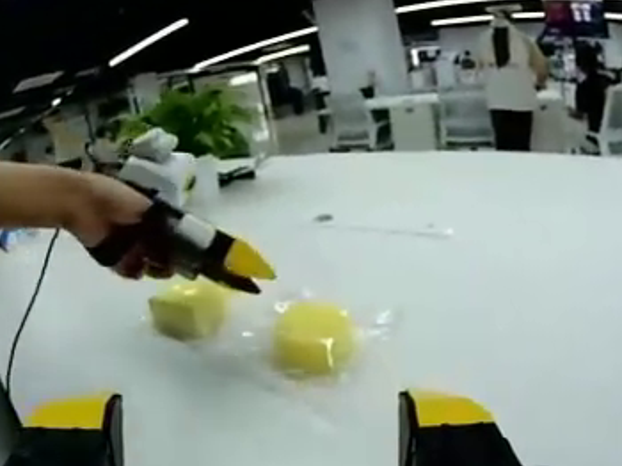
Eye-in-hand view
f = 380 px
Q: need width of the small pale yellow silicone block at pixel (313, 344)
A: roughly 75 millimetres
Q: Depth-wise, which is further back, the small pale yellow silicone block at pixel (313, 344) or the plant at pixel (203, 118)?
A: the plant
